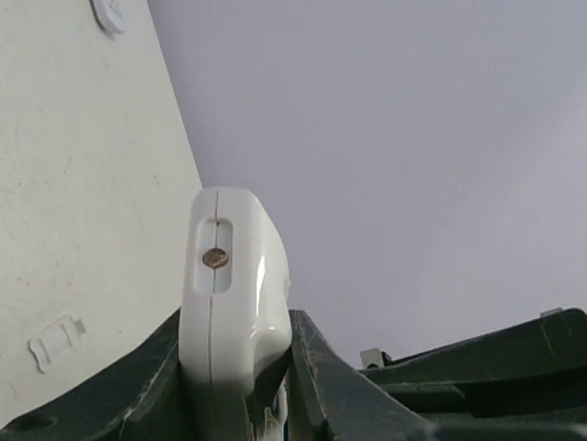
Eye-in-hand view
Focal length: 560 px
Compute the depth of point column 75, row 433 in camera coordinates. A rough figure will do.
7 cm
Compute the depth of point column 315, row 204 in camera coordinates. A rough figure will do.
86 cm
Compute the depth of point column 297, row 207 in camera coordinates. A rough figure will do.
86 cm
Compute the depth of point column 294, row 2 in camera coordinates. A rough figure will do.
89 cm
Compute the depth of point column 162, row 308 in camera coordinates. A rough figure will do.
56 cm
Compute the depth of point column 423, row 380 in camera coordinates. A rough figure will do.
19 cm
